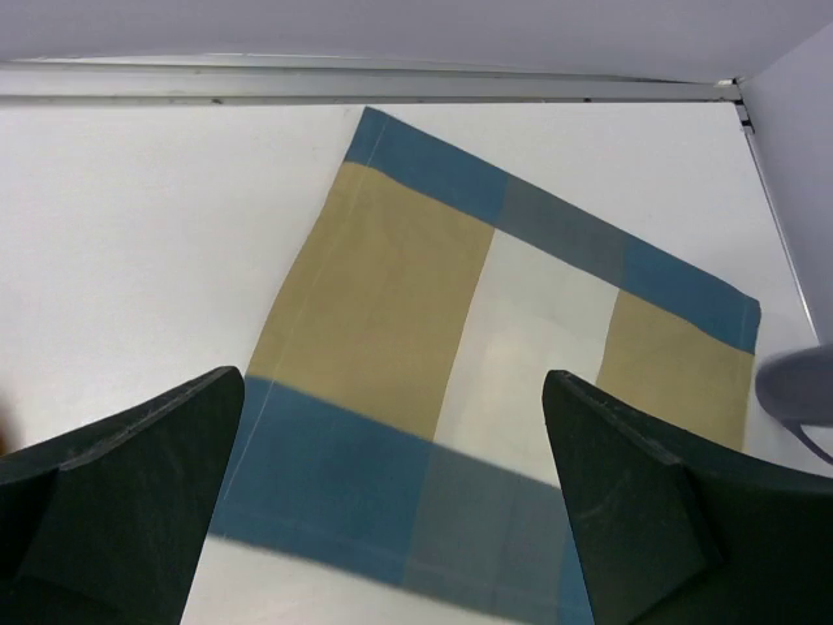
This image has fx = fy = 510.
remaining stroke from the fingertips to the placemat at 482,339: 181 mm
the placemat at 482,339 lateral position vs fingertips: Right by 65 mm
